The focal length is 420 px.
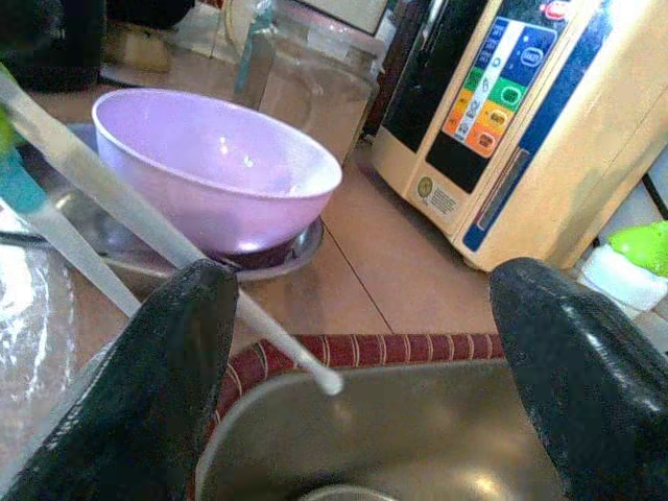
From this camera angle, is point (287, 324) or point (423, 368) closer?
point (287, 324)

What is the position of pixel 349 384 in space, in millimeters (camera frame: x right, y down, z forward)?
(9, 80, 242)

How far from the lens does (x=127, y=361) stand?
6.1 cm

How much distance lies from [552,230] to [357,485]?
9.73 inches

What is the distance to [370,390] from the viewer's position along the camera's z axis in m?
0.254

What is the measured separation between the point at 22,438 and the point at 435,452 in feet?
0.912

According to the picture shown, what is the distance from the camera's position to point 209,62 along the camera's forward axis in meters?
0.732

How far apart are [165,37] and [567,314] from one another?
665 mm

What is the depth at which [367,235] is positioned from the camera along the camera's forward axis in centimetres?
36.2

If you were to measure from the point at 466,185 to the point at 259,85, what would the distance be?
0.705ft

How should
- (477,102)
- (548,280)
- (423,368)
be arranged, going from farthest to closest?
(477,102) > (423,368) > (548,280)

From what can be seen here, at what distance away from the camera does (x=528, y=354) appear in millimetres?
83

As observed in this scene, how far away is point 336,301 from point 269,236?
0.219 ft

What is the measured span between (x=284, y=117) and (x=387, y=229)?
142mm

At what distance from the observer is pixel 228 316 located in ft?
0.304

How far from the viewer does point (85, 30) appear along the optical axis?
1.209 ft

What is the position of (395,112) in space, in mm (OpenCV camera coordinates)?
(66, -143, 447)

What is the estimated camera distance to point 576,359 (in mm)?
68

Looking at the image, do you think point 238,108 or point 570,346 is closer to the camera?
point 570,346

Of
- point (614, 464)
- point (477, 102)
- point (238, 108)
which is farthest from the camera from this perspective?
point (477, 102)

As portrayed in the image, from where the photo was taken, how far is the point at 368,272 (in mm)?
309

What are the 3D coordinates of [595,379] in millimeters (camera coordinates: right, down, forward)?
(40, 20, 64)

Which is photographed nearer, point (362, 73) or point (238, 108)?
point (238, 108)
